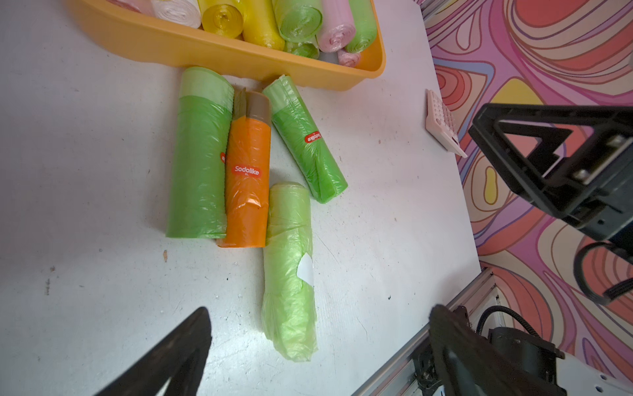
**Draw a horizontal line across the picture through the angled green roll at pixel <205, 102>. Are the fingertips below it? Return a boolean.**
True

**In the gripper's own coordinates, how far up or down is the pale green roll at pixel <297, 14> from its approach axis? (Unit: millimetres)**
139 up

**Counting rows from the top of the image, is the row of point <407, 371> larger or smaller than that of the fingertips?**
Larger

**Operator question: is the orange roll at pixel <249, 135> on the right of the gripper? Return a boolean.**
False

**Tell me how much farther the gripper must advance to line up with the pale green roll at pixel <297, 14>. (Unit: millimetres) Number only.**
213

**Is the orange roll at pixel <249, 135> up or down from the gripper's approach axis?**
up

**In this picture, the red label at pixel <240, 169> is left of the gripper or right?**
left

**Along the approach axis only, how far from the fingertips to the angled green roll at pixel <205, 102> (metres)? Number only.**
0.153

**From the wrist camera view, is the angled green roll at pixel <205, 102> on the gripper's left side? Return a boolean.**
True

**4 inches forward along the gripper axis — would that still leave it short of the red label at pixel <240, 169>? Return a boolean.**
True

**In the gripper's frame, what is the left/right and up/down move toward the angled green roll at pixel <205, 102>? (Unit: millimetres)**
102 left, then 67 up

